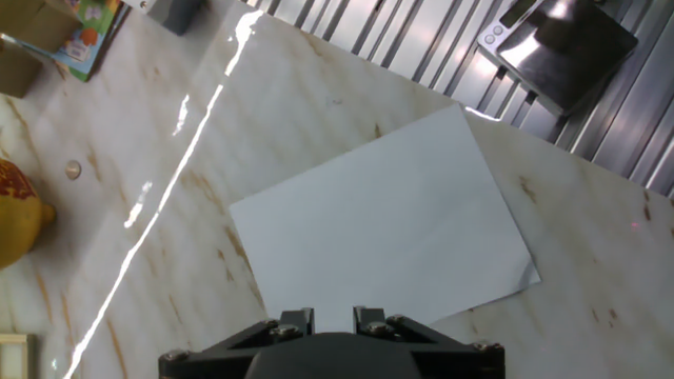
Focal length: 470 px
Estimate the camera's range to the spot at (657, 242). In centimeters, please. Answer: 48.0 cm.
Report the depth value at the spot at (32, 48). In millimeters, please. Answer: 655 mm.
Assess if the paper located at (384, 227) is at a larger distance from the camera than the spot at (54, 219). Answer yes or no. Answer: No.
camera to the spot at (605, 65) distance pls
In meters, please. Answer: 0.488 m.
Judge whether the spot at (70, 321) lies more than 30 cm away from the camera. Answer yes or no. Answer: Yes.
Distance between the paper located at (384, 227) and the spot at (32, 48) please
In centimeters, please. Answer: 54.2 cm.
